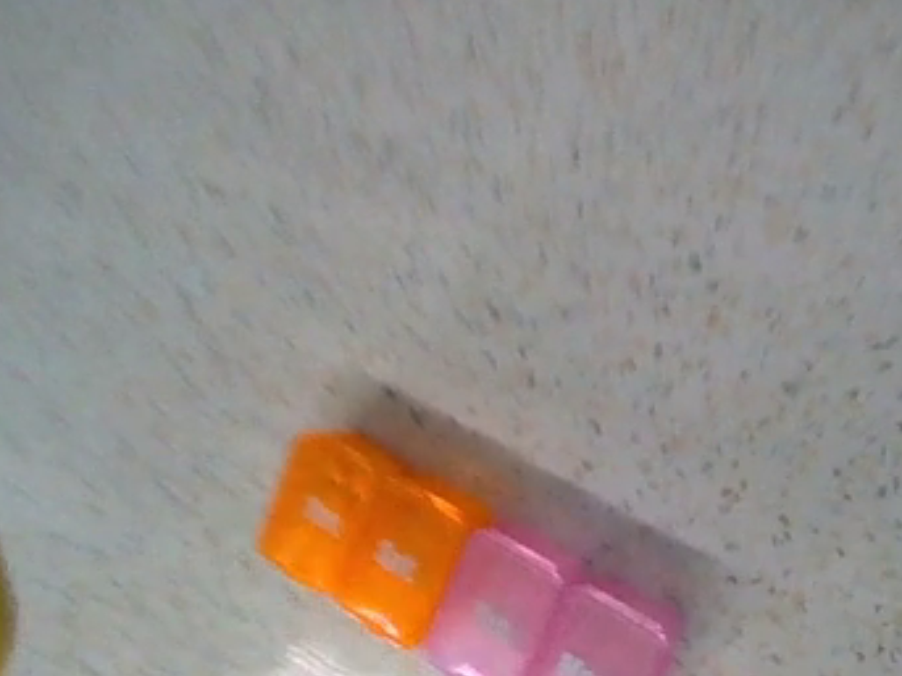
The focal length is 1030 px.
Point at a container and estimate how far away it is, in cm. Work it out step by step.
Location: (466, 598)
Edges: (430, 658), (502, 527)
Size in pixels = sqrt((502 - 430)^2 + (658 - 527)^2) = 149 px
Physical size: about 3.8 cm
Distance from the camera = focal length * physical size / size in pixels = 1030 * 3.8 / 149 = 26.3 cm
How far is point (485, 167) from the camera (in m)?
0.304
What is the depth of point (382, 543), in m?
0.276
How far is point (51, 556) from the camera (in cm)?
34.9
